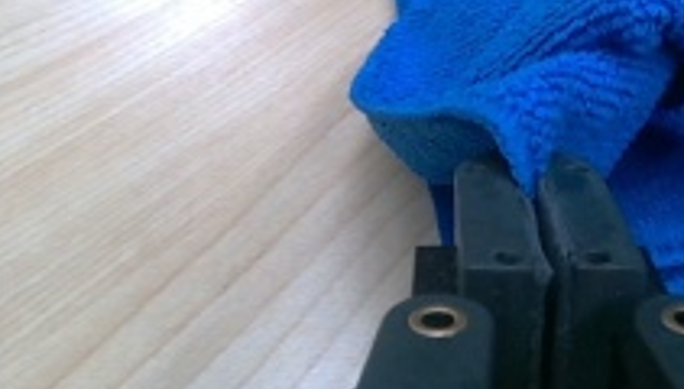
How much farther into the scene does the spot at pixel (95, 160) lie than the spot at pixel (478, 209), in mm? about 103mm
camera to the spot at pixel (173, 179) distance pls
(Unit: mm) about 188mm
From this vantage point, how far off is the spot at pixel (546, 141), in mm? about 101mm
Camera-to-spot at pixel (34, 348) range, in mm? about 163mm
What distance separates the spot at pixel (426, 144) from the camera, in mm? about 137mm
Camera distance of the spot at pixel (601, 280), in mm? about 74mm
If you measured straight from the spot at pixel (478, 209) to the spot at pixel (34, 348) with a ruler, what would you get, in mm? about 114mm
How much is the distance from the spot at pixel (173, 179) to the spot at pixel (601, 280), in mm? about 135mm
